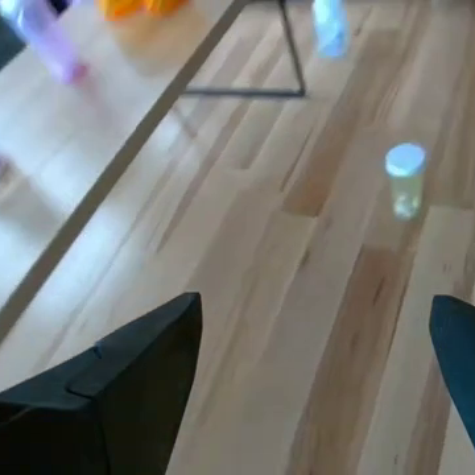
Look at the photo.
I need the distance from the fingertips to the white cap at pixel (408, 156). Use a full sentence. Answer: The separation between the fingertips and the white cap at pixel (408, 156) measures 0.226 m.
What's the left-right and up-down distance between where the gripper is pointing and the pink bottle at pixel (62, 61)? Use a full sentence. Answer: The lateral and vertical move bringing the gripper in line with the pink bottle at pixel (62, 61) is 0.177 m to the left and 0.073 m up.
The pink bottle at pixel (62, 61): how far in front of the fingers, along the direction the hand points? Use a full sentence. Answer: In the pointing direction, the distance still to close between the jaws and the pink bottle at pixel (62, 61) is 0.244 m.
